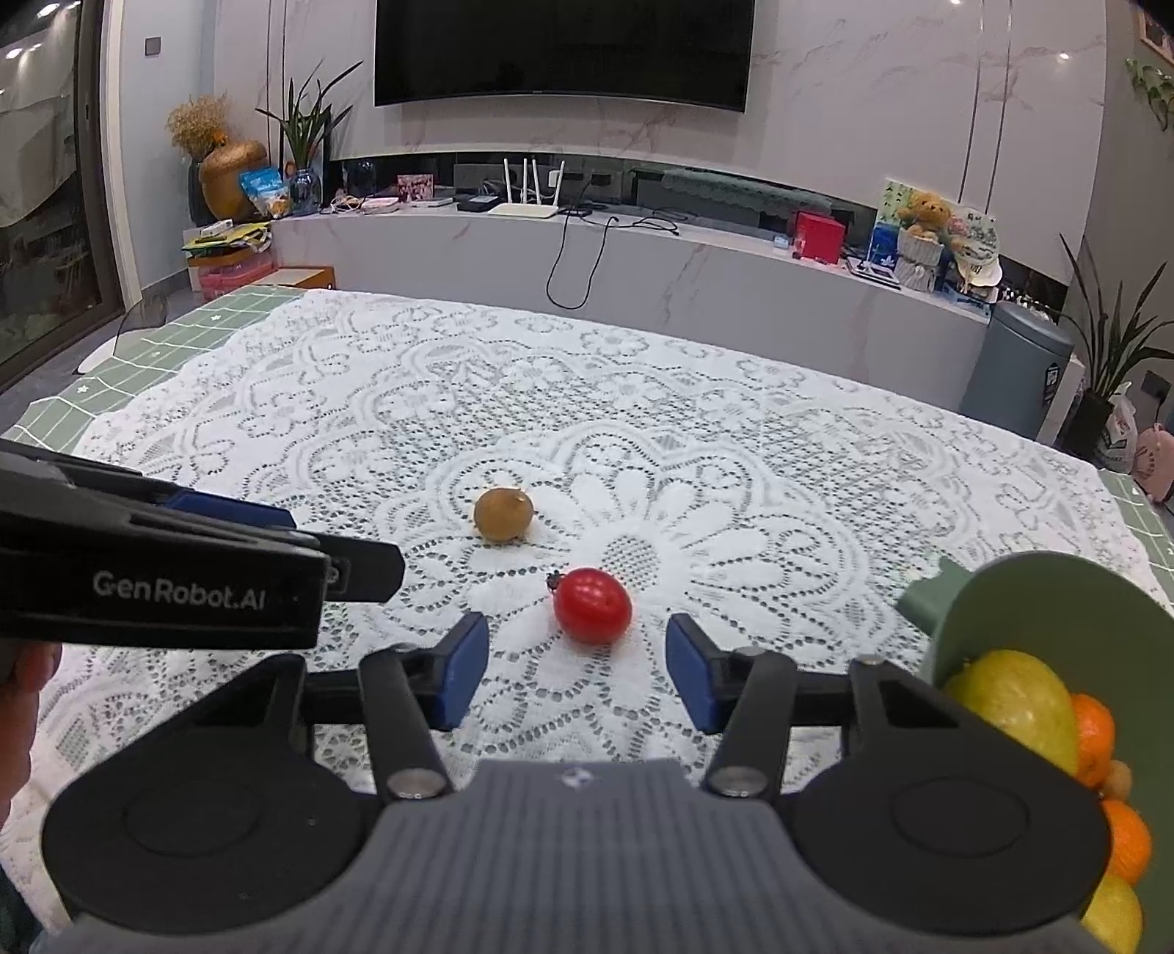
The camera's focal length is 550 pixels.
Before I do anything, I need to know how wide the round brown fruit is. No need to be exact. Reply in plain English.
To grasp the round brown fruit, the gripper must open about 1 inch.
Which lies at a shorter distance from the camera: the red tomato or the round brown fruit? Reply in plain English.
Between the red tomato and the round brown fruit, the lens is nearest to the red tomato.
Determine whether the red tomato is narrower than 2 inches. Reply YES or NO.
YES.
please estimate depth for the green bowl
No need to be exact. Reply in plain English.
The green bowl appears at a camera distance of 6 inches.
